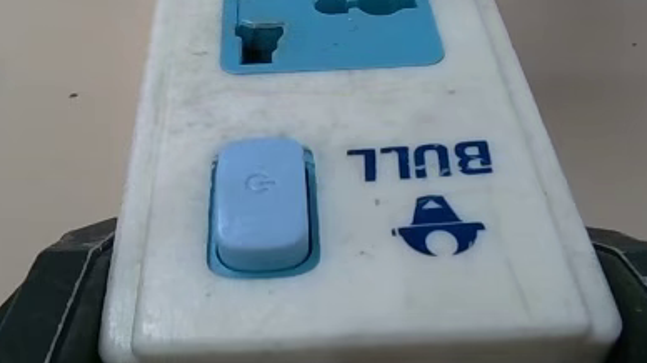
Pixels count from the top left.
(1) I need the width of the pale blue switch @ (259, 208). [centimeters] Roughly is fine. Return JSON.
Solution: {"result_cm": 1}
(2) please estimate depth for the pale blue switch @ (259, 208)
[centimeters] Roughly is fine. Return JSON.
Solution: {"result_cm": 7}
